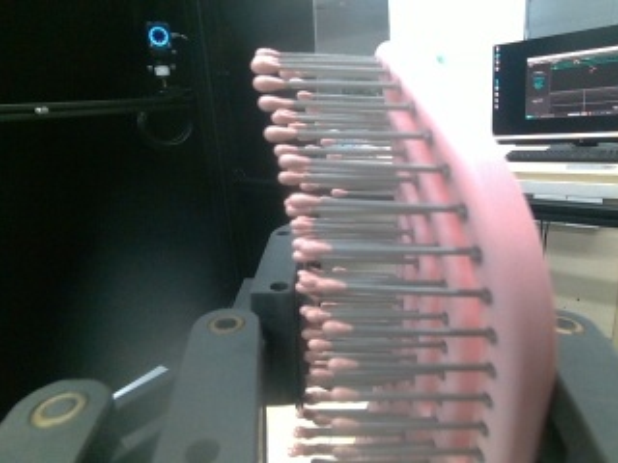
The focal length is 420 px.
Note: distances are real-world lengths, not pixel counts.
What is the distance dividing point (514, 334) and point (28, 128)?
1341 mm

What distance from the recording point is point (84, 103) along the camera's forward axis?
47.56 inches

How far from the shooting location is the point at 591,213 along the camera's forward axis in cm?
79.2

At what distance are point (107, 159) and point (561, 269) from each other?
4.592 feet

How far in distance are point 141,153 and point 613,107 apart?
4.987 feet

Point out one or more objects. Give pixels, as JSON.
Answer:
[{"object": "bristles", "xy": [377, 261]}]

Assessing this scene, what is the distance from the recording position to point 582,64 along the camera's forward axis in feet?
4.249

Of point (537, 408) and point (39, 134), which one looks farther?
point (39, 134)

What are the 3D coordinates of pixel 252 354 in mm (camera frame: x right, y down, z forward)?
(-9, 20, 69)

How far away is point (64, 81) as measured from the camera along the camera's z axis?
1175 mm

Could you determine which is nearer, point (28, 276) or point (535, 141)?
point (28, 276)

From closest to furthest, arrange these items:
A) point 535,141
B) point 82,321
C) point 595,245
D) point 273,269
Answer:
point 273,269
point 595,245
point 82,321
point 535,141

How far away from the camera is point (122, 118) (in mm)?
1333

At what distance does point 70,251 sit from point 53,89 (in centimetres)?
45.2

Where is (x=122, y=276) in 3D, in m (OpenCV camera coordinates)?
(-0.601, 0.147, 1.389)

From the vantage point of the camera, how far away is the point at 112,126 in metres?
1.310

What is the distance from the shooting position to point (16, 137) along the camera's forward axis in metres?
1.108

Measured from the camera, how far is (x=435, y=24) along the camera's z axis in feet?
12.448
